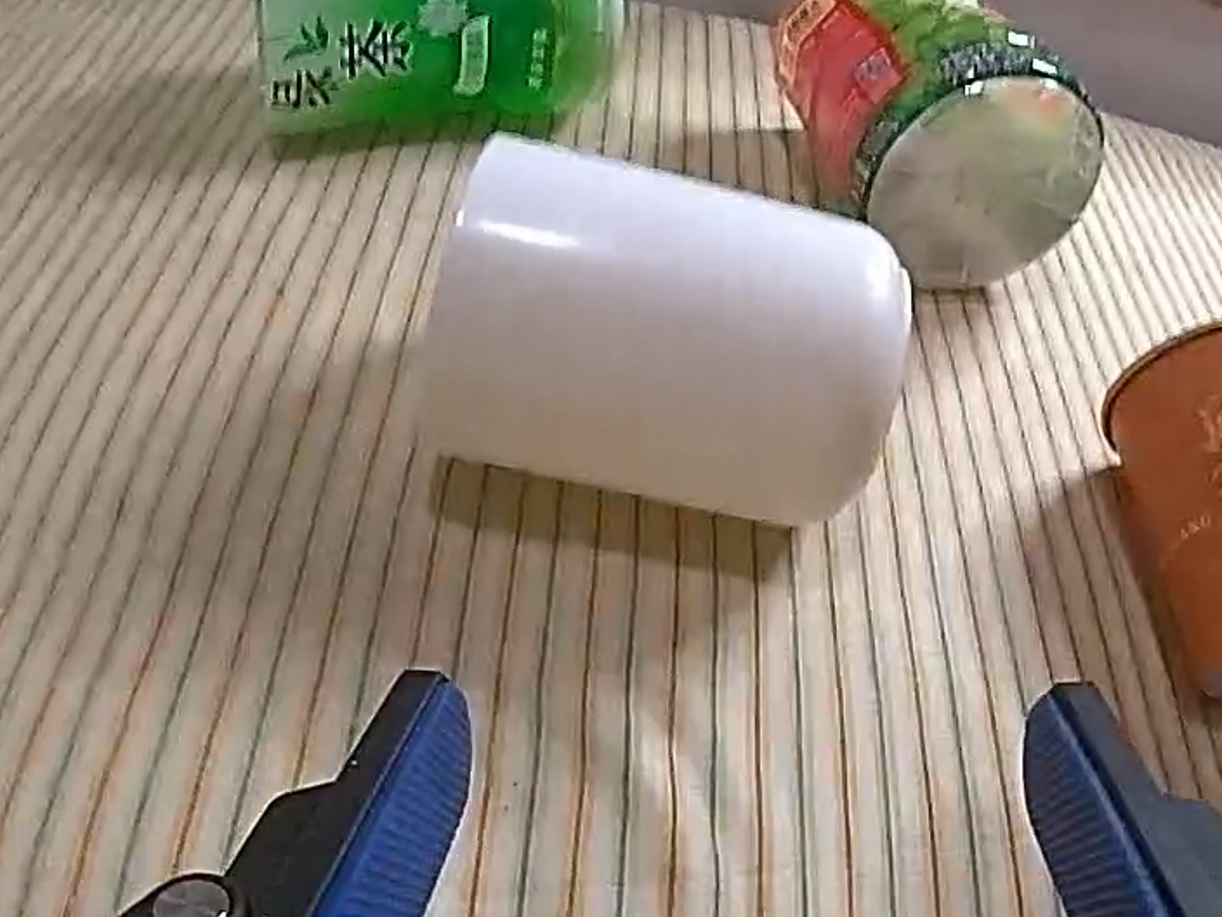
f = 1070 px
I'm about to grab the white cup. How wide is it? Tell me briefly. 6.7 cm or so.
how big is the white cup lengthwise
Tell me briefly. About 9.5 cm, I think.
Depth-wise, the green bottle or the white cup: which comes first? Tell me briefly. Closer: the white cup
